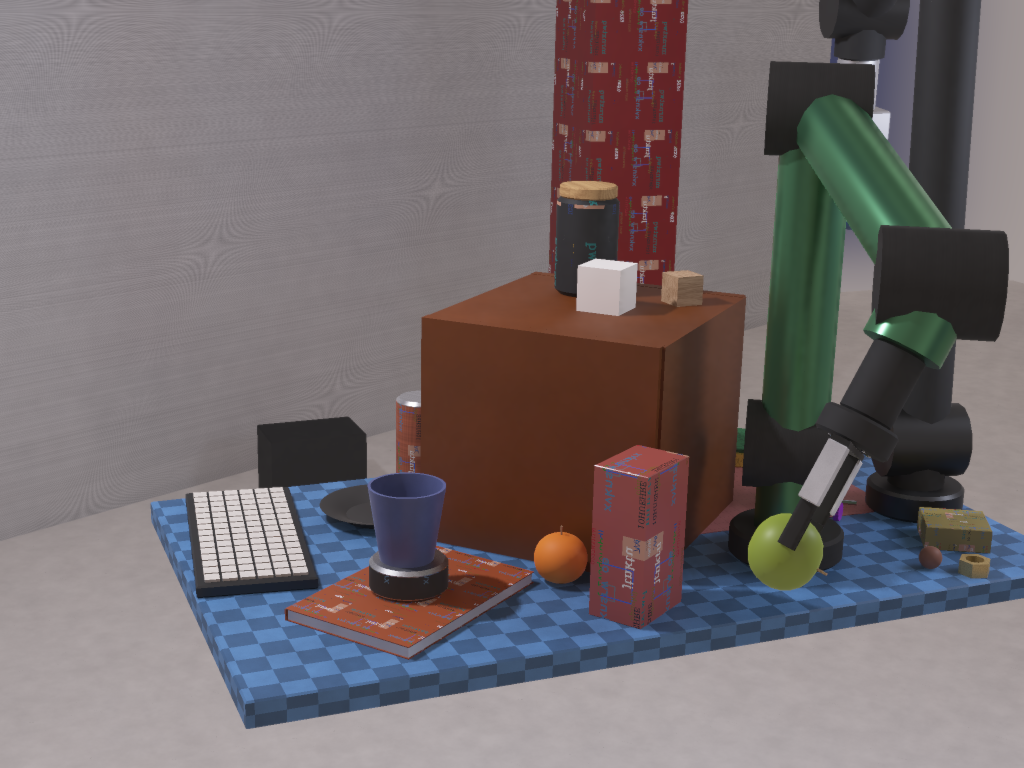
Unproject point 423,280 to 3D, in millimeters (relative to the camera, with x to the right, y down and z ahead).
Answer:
(-301, -352, 4955)

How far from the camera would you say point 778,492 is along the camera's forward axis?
166.7 cm

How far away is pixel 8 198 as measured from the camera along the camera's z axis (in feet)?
12.352

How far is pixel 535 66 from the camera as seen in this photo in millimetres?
5164

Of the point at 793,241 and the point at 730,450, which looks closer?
the point at 793,241

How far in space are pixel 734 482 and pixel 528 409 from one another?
0.441 metres

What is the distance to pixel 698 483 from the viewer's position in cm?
173.8

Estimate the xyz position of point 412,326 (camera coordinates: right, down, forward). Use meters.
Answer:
(-0.338, -0.195, 4.959)

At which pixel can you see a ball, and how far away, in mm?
[930, 557], 1672 mm

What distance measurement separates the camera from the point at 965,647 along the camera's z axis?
3.433m

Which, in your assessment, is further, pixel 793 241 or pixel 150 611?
pixel 150 611

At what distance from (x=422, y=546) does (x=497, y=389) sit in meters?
0.218

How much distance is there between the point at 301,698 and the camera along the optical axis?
1362 mm

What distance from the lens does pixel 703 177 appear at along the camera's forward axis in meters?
6.066

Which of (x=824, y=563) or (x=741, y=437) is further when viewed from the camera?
(x=741, y=437)

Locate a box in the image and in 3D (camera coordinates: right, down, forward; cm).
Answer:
(954, 530), at (52.6, 17.4, 173.3)

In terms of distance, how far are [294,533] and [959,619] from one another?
7.721 feet

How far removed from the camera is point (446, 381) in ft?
5.491

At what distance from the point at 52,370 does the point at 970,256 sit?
3134 millimetres
